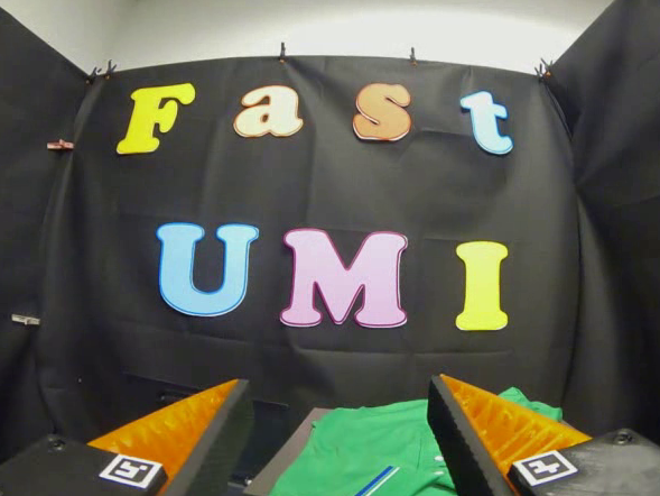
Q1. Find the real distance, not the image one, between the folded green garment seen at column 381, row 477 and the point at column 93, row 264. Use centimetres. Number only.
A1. 111.5

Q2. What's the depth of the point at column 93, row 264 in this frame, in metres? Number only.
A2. 1.022

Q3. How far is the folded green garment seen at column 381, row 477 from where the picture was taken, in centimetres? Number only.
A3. 28.7

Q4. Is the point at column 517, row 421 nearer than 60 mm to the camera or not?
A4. No.

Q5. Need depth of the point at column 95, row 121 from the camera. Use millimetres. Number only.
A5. 1146

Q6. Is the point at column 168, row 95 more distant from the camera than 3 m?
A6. No.

